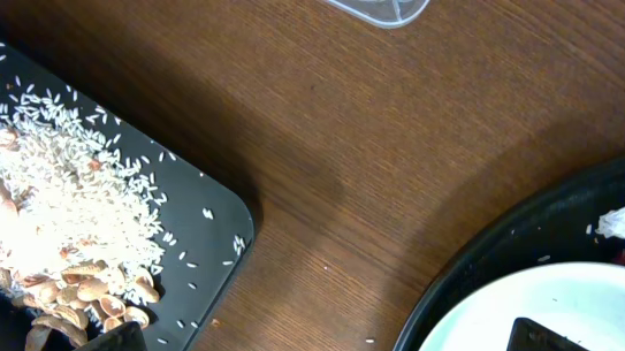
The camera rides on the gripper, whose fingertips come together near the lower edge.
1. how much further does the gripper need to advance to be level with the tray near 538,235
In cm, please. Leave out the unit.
11.7
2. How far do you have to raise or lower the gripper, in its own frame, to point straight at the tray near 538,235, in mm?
down: 37
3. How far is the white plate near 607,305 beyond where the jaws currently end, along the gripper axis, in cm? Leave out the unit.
9.9
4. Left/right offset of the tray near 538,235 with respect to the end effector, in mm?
right: 122
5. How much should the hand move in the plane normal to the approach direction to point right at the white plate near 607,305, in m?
right: 0.162, down: 0.074
